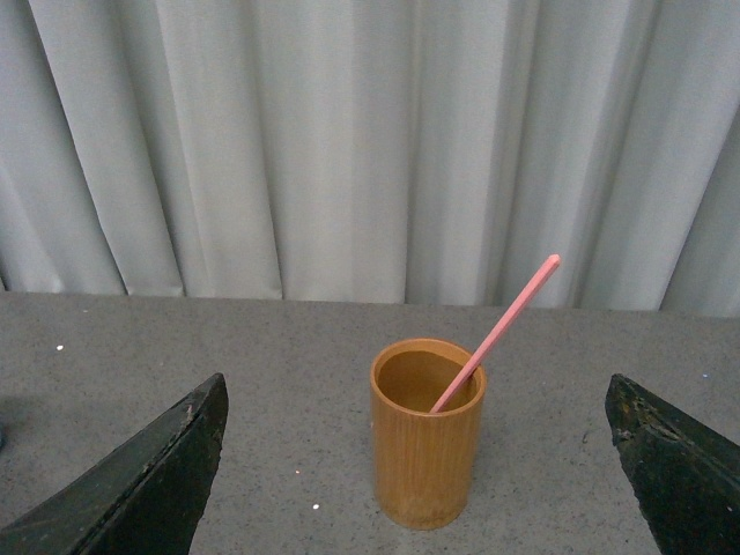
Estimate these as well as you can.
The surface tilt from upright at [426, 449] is 0°.
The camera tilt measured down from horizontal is 31°.
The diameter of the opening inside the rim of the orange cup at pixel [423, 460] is 7.8 centimetres.
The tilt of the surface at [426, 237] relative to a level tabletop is 89°.
